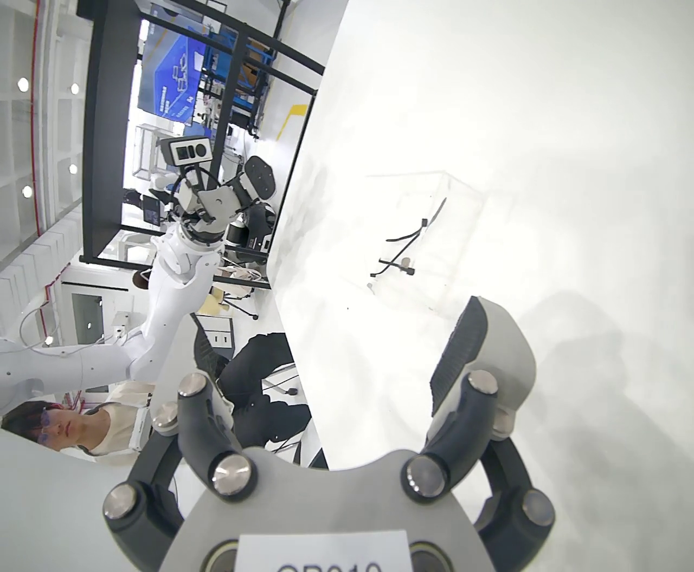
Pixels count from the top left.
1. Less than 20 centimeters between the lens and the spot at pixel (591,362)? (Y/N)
Y.
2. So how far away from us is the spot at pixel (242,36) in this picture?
About 67.3 centimeters.
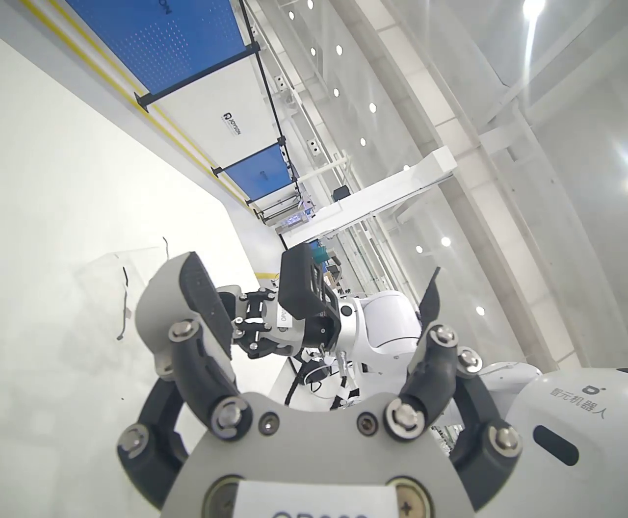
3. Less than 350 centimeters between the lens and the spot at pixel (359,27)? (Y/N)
N.
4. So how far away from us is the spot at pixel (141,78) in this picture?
About 182.9 centimeters.
